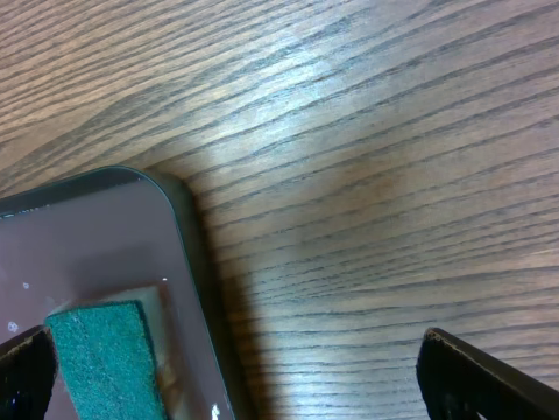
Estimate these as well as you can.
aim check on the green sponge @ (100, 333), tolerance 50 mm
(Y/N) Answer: N
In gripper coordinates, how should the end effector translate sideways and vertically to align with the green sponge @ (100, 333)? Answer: 65 mm to the left, 57 mm down
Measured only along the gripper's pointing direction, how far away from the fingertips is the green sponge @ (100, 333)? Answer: 67 mm
